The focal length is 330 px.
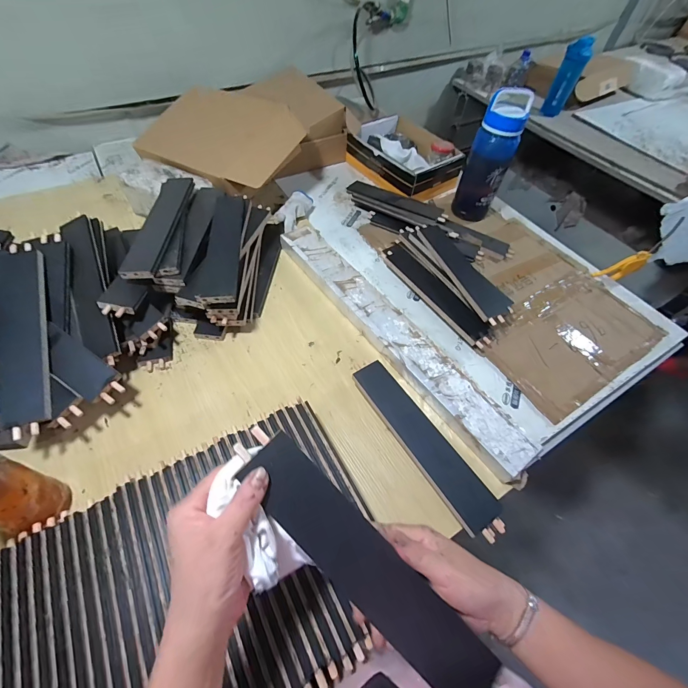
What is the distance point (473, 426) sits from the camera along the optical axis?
53.0 centimetres

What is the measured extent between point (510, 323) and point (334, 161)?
74.7cm

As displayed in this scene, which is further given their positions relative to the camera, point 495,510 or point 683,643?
point 683,643

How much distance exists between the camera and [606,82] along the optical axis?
1.411 m

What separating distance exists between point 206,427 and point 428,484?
0.369 meters

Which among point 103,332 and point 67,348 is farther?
point 103,332

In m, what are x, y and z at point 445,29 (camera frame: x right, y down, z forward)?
(0.369, -1.144, 1.200)

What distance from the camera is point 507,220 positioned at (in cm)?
94.8

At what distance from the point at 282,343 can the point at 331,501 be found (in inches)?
15.28

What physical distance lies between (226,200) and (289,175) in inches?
15.96

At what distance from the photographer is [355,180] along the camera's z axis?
1019 millimetres

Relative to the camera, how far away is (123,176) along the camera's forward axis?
756 millimetres

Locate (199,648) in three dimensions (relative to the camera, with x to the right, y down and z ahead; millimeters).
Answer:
(-100, 210, 227)

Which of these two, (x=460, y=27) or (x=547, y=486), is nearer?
(x=547, y=486)

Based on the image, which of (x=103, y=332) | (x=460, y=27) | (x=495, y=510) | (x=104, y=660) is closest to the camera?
(x=104, y=660)

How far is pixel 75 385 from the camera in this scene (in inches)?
19.44

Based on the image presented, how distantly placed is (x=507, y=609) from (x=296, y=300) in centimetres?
58.6

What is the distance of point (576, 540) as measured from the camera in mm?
1322

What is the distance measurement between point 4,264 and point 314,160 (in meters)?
0.798

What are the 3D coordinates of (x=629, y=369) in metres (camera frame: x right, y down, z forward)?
(0.592, 0.053, 0.684)

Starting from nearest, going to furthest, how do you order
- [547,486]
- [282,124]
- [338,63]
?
[282,124], [338,63], [547,486]

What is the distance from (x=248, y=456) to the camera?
291 mm

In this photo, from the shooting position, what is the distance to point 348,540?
0.291 meters
